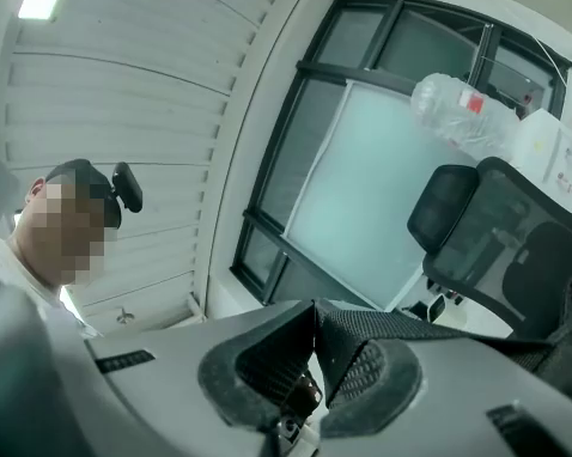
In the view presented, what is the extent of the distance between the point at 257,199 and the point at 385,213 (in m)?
1.398

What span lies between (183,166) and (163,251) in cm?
100.0

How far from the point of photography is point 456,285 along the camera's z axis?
0.486 meters

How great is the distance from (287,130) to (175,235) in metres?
1.679

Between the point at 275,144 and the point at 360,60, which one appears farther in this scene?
the point at 275,144

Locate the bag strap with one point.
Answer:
(444,329)

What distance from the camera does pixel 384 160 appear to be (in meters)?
1.169

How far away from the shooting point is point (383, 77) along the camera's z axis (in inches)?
36.67

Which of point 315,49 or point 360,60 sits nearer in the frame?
point 360,60

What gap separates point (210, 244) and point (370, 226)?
178.4 cm

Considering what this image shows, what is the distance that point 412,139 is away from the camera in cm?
101.1

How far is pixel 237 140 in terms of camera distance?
1.609 m

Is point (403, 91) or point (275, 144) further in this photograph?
point (275, 144)

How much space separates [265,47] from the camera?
3.886 ft

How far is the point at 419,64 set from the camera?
814mm

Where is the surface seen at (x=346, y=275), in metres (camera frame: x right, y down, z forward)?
(0.525, 0.427, 1.532)

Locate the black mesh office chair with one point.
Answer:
[498,247]

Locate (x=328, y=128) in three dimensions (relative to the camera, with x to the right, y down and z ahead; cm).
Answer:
(37.1, -91.4, 147.6)

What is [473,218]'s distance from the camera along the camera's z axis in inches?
17.54
